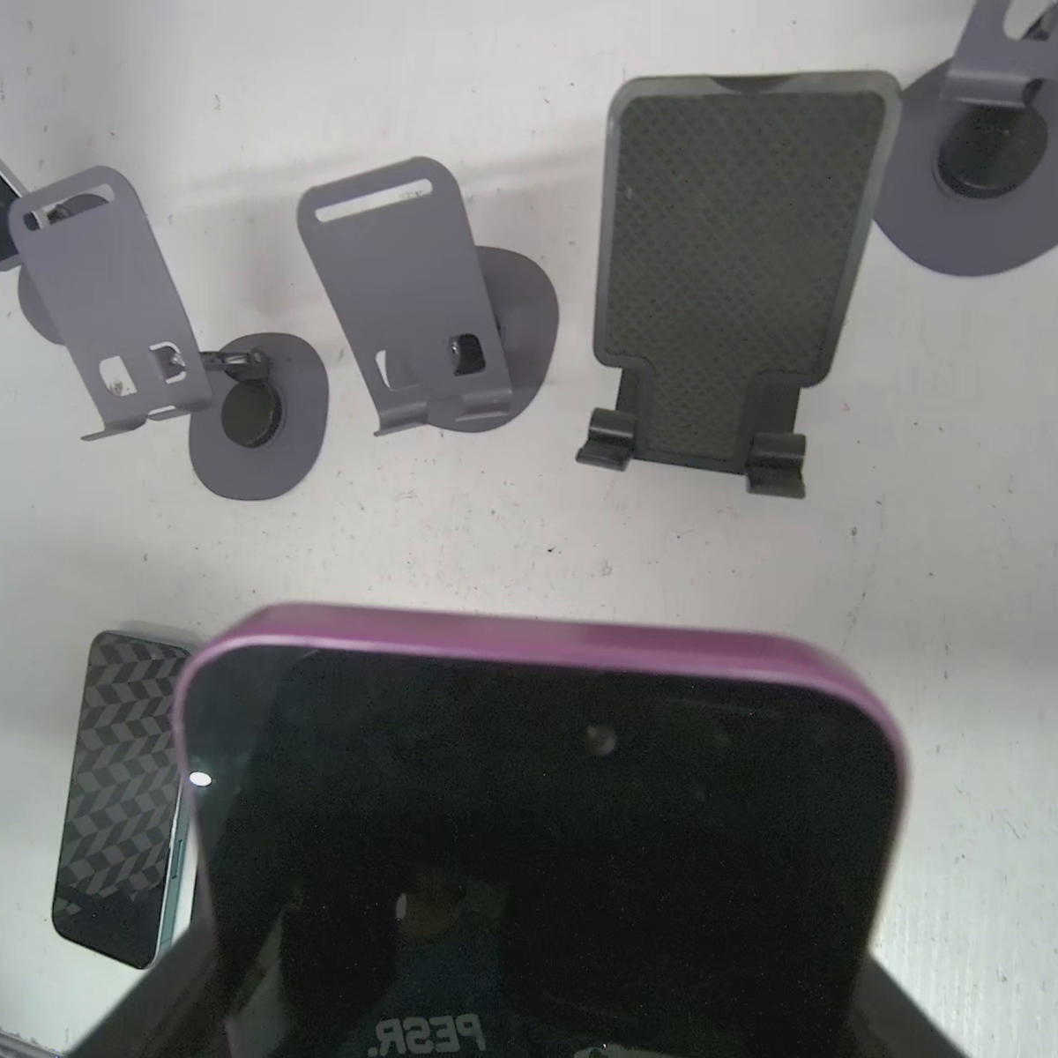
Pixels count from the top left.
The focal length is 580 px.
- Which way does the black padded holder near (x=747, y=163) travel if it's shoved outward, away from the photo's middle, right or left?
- right
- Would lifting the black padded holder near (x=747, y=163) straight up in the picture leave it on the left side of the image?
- no
